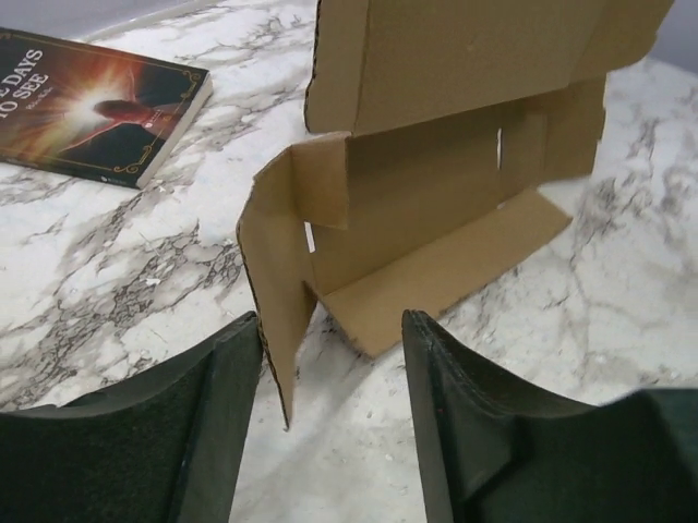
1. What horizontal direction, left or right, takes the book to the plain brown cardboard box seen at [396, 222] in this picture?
right
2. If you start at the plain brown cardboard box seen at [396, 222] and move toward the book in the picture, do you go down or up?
up
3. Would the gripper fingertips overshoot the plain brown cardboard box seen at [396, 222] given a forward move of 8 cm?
nope
